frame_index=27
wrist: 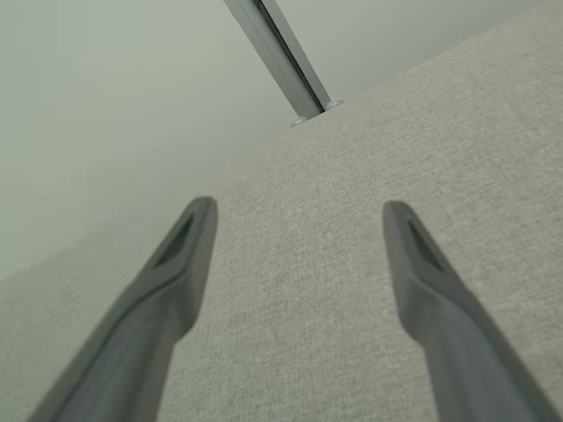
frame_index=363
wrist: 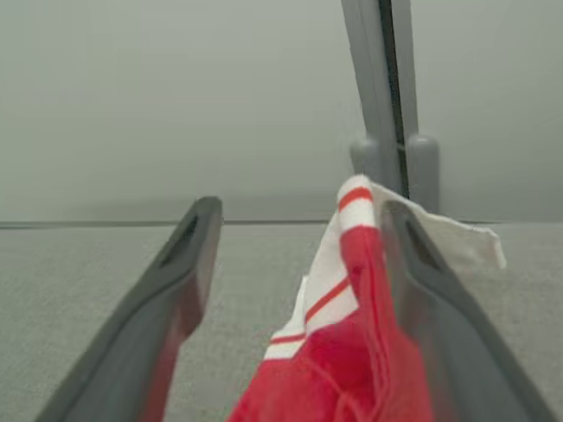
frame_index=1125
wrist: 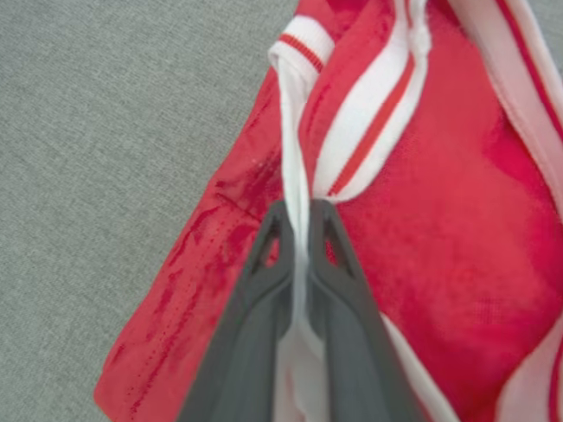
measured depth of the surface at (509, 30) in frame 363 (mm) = 386
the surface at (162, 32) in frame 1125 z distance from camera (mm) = 196
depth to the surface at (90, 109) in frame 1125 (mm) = 194
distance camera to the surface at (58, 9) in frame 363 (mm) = 506
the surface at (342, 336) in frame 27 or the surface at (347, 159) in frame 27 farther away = surface at (347, 159) in frame 27
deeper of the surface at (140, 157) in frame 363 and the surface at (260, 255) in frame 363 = surface at (140, 157) in frame 363
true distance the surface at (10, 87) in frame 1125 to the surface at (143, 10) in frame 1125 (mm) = 74
